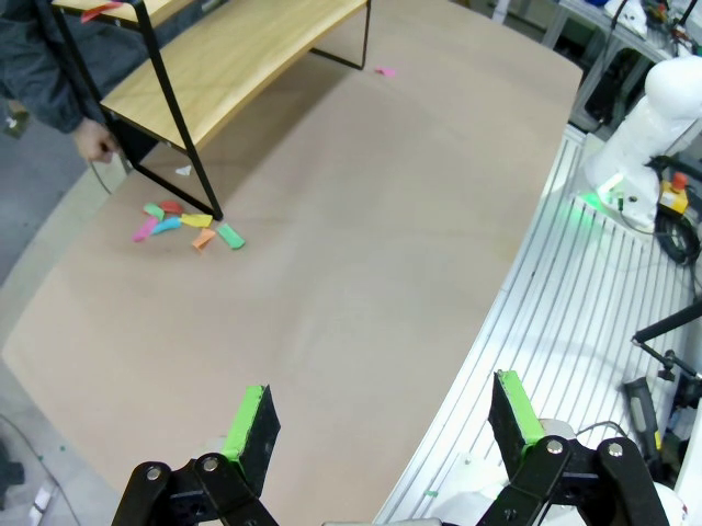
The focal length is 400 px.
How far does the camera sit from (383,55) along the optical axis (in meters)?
0.725

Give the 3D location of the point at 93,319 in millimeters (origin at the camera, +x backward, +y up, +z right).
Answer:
(-488, -72, -378)

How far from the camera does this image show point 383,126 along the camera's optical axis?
646 mm

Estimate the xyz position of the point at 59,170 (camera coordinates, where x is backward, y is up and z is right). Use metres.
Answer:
(-1.534, 0.490, -1.453)

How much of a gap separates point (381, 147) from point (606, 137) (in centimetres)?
185.5

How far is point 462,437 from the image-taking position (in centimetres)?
59.5

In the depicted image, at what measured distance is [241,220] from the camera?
562mm

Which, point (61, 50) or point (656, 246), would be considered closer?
point (61, 50)

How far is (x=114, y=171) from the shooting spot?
5.010ft

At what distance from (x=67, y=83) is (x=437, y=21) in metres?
0.805

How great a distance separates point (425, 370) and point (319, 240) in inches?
9.03

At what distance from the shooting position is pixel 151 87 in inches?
17.72

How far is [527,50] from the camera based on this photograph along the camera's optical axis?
790 millimetres

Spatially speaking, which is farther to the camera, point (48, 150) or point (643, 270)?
point (48, 150)

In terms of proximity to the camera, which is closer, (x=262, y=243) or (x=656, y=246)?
(x=262, y=243)

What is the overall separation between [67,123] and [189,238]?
39.5 centimetres

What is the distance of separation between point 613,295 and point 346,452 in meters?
0.633

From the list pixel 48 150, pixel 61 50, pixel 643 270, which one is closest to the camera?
pixel 61 50

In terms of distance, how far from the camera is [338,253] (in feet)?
1.810

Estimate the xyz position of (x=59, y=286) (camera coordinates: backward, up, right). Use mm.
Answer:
(-500, -26, -460)

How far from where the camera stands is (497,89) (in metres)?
0.715

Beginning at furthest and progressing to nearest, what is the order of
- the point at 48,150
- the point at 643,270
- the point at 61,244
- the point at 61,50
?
the point at 48,150, the point at 61,244, the point at 643,270, the point at 61,50

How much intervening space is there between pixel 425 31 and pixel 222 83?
54.6 centimetres
